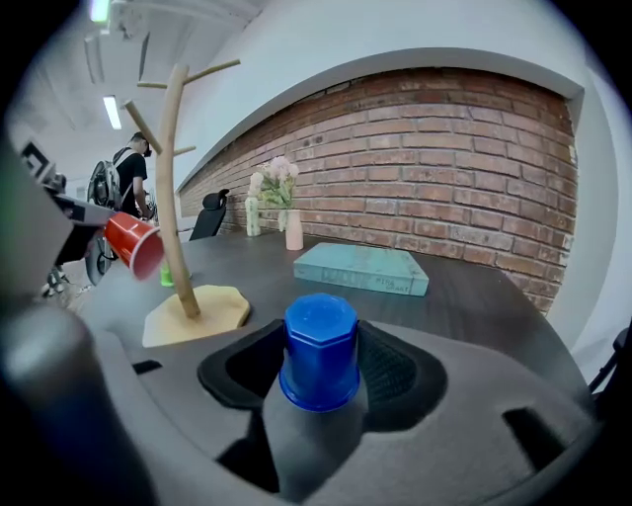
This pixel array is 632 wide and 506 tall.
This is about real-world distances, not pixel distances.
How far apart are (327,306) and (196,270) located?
1.264 ft

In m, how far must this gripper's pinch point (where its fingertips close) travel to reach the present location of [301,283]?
0.18

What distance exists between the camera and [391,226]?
500 millimetres

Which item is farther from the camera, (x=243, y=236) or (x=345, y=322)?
(x=243, y=236)

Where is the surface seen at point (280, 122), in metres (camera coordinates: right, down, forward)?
(-0.206, -0.707, 0.676)

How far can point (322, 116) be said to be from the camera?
541 mm

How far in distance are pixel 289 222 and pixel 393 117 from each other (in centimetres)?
53.4

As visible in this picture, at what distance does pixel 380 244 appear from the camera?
0.54 metres

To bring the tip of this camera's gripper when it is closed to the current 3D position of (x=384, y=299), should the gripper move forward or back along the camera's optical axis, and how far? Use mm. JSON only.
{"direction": "forward", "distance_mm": 118}

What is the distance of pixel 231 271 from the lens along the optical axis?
32.2 cm

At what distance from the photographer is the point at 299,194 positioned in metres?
0.71

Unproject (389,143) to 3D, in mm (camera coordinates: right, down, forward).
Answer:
(255, -368, 432)

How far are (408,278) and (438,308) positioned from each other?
0.07m

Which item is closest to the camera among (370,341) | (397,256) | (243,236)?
(370,341)

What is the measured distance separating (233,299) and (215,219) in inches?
38.49

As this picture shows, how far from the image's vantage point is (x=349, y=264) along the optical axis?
29.0 cm

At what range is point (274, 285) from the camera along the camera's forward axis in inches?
10.77

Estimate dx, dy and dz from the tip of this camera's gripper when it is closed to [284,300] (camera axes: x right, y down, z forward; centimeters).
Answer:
(-4.5, 3.2, 12.0)

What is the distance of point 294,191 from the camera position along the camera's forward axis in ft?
2.38

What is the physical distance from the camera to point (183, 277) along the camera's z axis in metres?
0.14

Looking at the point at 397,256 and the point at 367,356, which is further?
the point at 397,256

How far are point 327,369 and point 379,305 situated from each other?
0.530 feet

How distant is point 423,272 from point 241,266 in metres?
0.41

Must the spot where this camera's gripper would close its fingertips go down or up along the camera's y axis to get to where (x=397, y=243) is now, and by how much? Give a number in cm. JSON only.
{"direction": "up", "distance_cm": 6.8}

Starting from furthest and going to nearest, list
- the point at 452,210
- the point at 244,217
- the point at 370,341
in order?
1. the point at 244,217
2. the point at 452,210
3. the point at 370,341

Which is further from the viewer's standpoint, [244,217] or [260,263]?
[244,217]

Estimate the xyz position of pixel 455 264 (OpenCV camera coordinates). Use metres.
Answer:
(0.422, 0.051, 0.355)
